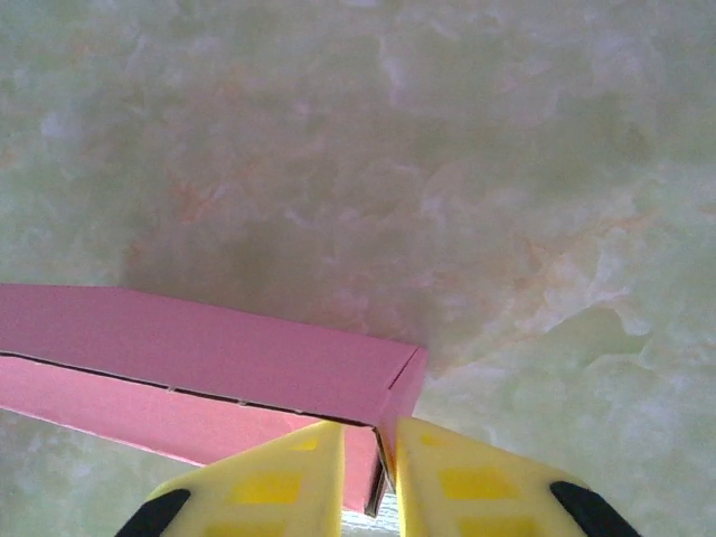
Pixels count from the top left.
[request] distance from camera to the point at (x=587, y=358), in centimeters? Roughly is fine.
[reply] 22 centimeters
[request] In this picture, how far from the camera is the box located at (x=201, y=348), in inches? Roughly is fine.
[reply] 6 inches
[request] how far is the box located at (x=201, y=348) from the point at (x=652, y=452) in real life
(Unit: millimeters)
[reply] 220 millimeters
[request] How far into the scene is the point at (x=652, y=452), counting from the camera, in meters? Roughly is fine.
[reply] 0.21 meters
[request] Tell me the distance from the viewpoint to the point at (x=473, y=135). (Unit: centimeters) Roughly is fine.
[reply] 24 centimeters
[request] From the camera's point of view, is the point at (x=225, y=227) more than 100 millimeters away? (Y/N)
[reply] Y
